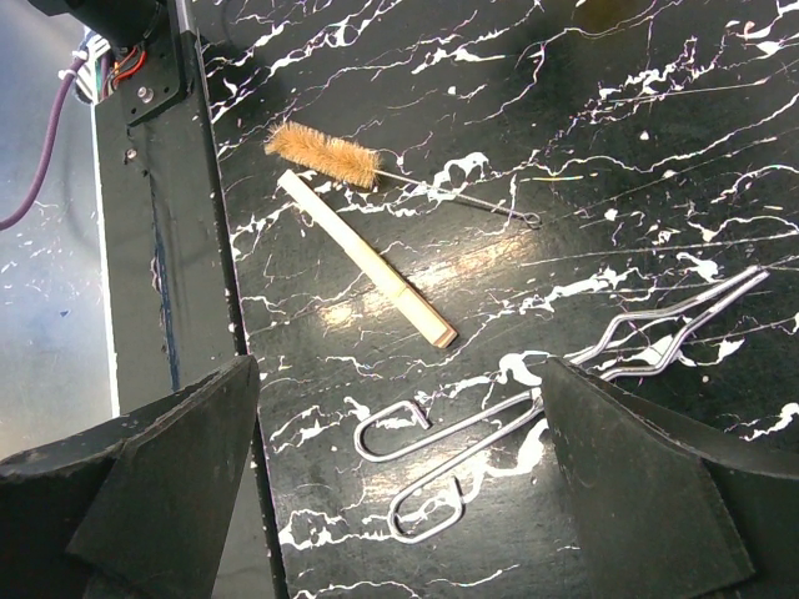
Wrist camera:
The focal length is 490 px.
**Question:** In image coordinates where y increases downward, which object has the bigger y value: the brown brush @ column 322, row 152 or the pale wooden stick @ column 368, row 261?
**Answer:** the pale wooden stick

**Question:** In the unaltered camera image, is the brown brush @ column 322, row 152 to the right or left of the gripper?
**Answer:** left

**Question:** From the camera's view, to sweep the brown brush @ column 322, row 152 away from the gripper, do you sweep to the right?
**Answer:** no

